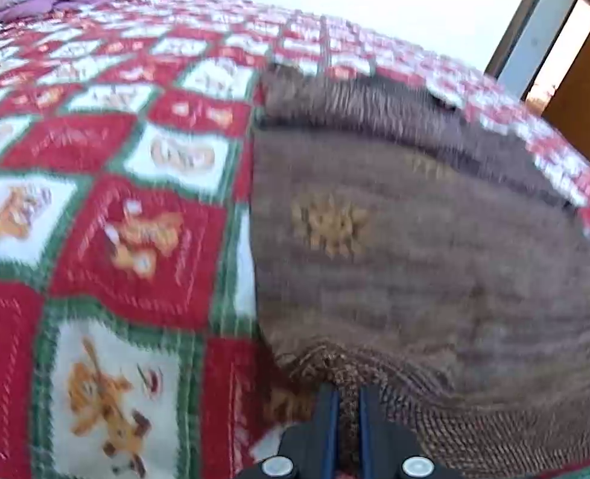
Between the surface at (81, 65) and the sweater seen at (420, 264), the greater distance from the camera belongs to the surface at (81, 65).
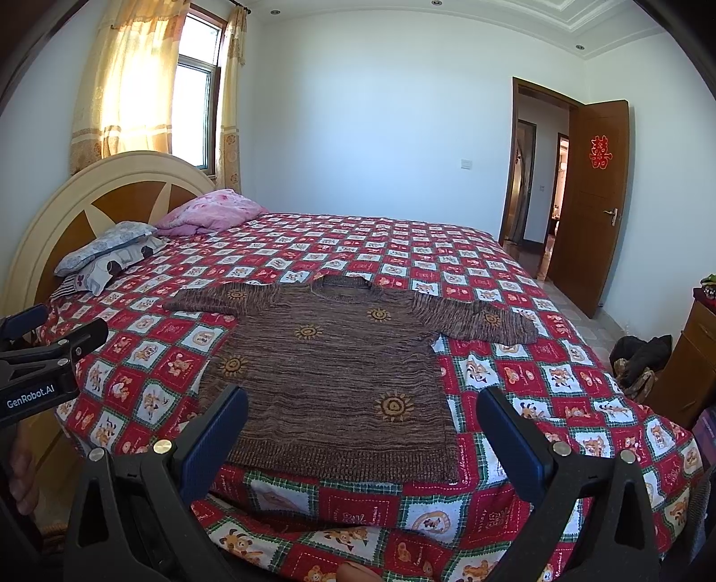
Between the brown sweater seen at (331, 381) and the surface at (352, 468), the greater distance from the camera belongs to the brown sweater seen at (331, 381).
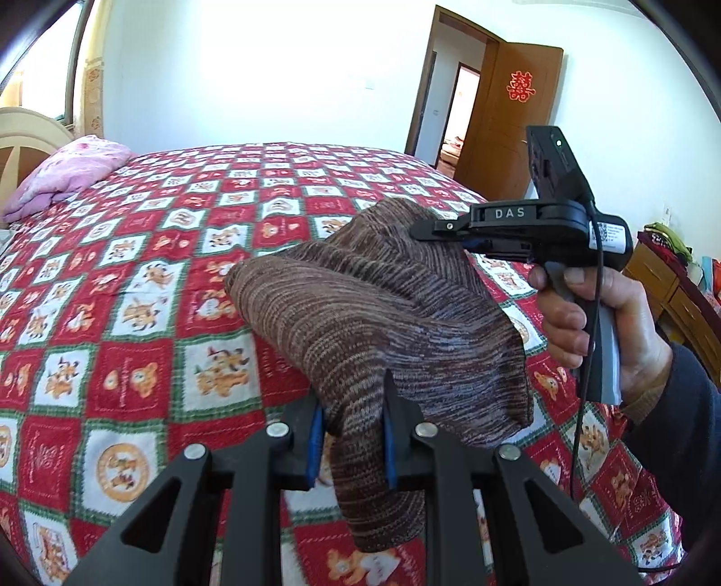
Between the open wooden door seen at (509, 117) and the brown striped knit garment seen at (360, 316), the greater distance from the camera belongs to the open wooden door.
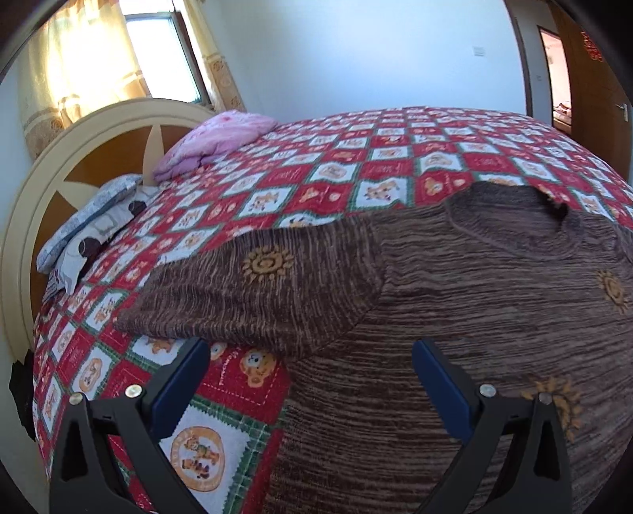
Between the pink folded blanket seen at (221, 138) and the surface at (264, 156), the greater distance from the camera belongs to the pink folded blanket seen at (221, 138).
